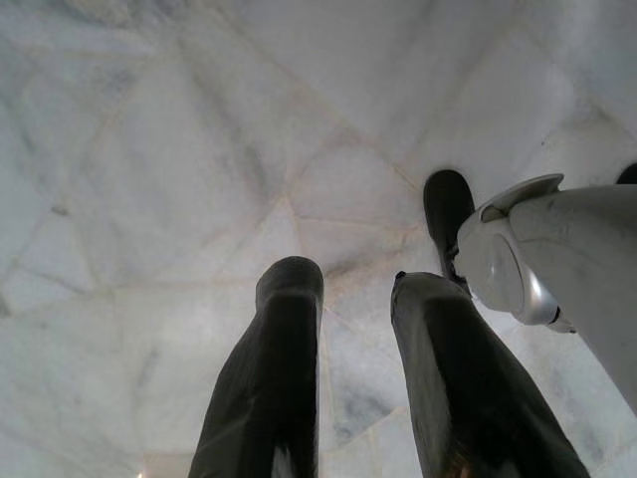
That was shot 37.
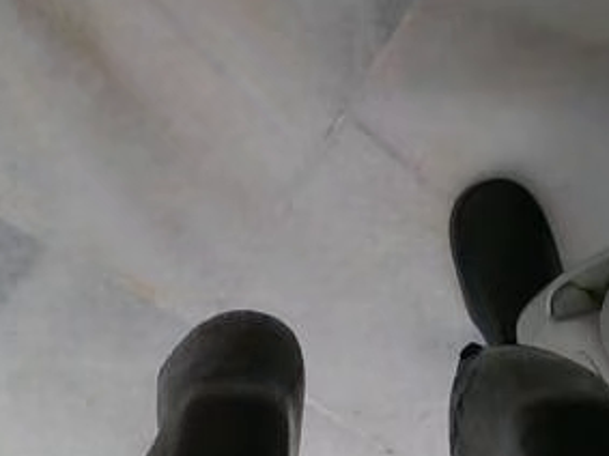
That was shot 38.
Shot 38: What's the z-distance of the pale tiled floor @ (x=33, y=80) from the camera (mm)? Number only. 661
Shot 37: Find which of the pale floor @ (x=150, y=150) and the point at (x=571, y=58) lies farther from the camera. pale floor @ (x=150, y=150)
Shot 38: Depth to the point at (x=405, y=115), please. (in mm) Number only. 637
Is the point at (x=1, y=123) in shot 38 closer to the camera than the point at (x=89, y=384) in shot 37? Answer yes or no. yes
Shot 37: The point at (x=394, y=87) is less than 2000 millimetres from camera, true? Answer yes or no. yes
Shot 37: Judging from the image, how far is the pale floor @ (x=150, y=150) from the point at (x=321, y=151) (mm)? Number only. 292
